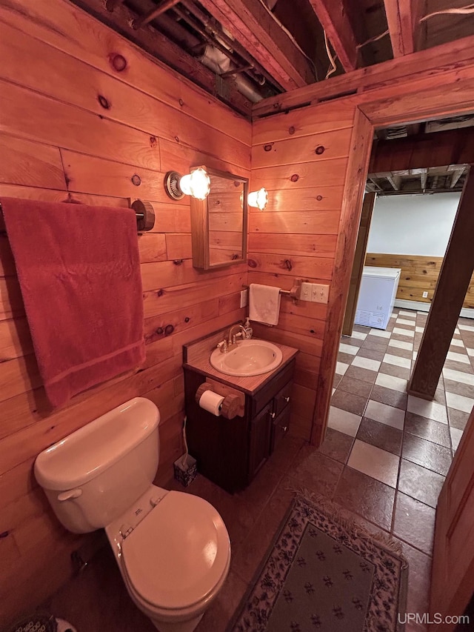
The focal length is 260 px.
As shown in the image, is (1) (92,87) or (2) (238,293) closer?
(1) (92,87)

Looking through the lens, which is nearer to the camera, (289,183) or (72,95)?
(72,95)

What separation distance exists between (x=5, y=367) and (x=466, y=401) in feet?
11.2

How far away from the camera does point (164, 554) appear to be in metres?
0.94

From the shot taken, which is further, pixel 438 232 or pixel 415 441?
pixel 438 232

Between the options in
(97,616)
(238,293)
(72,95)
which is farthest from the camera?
(238,293)

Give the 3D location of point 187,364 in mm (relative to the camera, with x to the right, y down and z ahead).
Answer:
(-287, 281, 1473)

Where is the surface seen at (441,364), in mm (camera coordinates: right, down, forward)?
(1865, 447, 2346)

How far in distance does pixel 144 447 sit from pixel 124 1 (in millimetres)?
1674

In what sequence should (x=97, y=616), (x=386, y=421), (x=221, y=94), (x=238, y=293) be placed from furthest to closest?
(x=386, y=421)
(x=238, y=293)
(x=221, y=94)
(x=97, y=616)

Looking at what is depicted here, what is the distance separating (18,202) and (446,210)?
613 centimetres

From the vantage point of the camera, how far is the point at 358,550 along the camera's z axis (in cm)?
130

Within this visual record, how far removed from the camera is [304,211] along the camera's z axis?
5.11ft

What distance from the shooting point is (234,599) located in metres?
1.13

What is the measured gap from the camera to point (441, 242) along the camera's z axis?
4754mm

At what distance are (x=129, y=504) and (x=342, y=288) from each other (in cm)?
153

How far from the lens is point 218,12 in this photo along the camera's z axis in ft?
3.01

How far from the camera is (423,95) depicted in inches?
45.6

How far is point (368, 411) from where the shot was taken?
2.30 metres

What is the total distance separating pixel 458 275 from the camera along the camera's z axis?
2121mm

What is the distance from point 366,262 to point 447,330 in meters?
3.64

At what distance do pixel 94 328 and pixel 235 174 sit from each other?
1222mm

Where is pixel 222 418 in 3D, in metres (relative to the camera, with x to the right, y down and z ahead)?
(-0.08, 0.56, 1.41)
